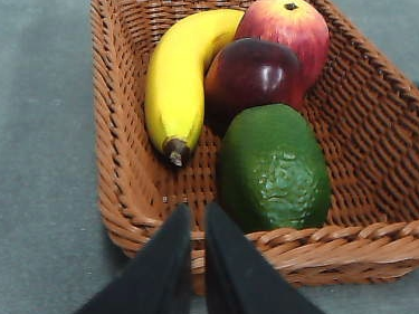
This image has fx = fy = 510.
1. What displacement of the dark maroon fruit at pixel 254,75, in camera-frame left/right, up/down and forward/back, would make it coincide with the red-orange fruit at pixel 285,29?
0.026m right, 0.034m up and 0.040m forward
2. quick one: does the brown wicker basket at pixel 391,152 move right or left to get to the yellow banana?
Left
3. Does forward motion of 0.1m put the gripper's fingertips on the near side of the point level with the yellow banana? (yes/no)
Yes
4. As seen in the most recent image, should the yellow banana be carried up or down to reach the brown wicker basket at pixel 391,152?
Down
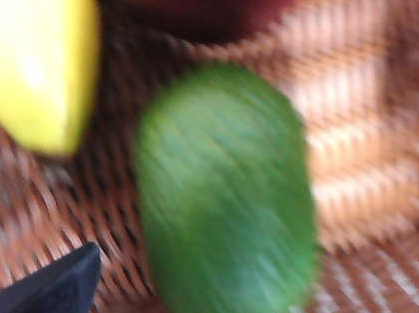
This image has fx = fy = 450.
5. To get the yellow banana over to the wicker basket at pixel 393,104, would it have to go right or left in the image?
Right
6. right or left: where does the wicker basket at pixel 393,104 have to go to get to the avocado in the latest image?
Left
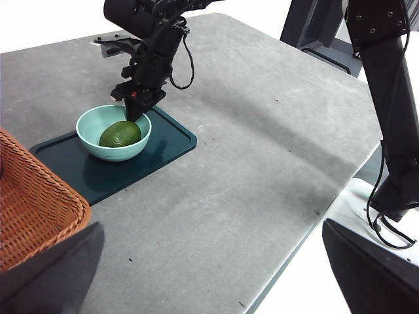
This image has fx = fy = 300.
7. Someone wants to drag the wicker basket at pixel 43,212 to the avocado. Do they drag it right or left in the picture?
Right
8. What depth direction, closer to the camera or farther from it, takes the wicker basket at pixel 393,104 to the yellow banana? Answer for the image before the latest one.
Closer
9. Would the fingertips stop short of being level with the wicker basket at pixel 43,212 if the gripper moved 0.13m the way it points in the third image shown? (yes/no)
Yes
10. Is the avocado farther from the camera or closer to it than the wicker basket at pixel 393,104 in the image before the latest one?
Closer
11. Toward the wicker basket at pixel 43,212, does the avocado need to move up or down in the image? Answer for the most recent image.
Down
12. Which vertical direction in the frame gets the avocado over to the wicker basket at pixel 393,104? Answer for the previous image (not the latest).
Up
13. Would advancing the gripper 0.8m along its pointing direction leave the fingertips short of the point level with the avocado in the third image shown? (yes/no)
No
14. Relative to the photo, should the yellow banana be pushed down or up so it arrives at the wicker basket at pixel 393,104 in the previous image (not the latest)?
Down
